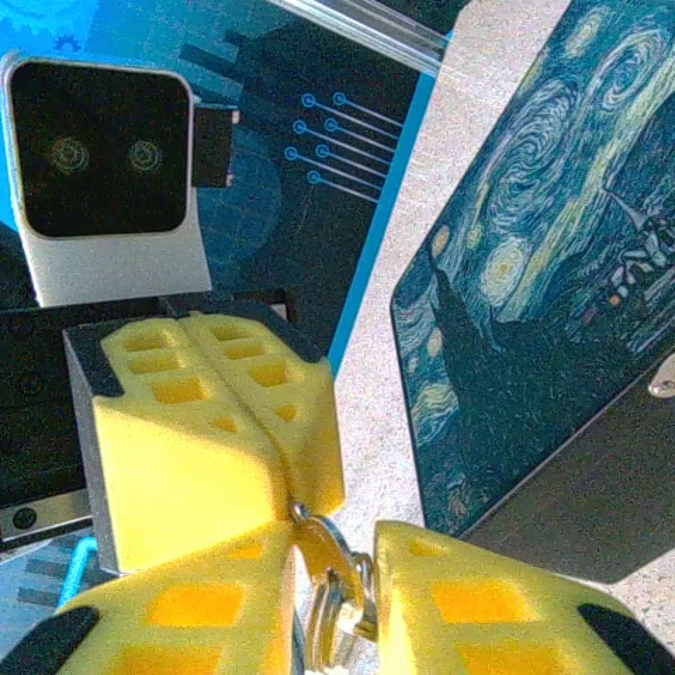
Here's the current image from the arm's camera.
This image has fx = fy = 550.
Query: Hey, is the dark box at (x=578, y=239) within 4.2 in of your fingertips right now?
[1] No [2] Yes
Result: [1] No
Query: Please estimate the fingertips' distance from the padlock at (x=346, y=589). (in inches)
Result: 0.4 in
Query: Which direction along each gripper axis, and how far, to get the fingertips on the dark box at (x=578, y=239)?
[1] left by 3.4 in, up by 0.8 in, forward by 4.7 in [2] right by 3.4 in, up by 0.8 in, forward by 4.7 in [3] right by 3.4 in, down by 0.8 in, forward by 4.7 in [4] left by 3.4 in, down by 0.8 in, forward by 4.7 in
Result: [2] right by 3.4 in, up by 0.8 in, forward by 4.7 in
